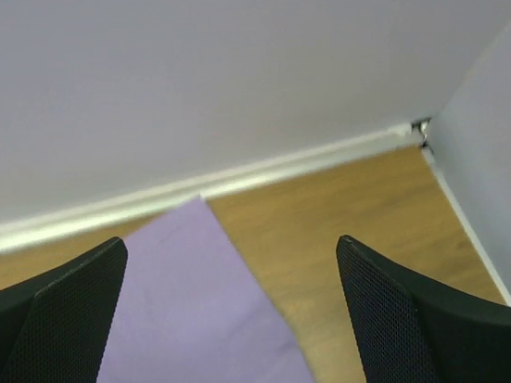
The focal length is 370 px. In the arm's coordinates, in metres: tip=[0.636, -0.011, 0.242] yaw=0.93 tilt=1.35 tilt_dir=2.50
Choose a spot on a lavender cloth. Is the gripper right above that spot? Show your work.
Lavender cloth: at (200, 347)
Going straight down, the gripper lands at: (242, 323)
Offset right in the picture ≈ -0.038 m
Offset up in the picture ≈ -0.019 m
Picture right, in the arm's axes = (cos(yaw), sin(yaw)) = (cos(0.93), sin(0.93)) = (0.598, 0.802)
Picture up, in the arm's axes = (-sin(yaw), cos(yaw)) = (-0.802, 0.598)
Move = offset right × picture right + offset up × picture up = -0.038 × (0.598, 0.802) + (-0.019) × (-0.802, 0.598) = (-0.007, -0.042) m
Target = tip + move = (0.636, -0.011) + (-0.007, -0.042) = (0.629, -0.053) m
Distance to move = √((-0.007)² + (-0.042)²) = 0.043 m
Lined up (within 0.02 m)? 0.043 ≥ 0.02, so no
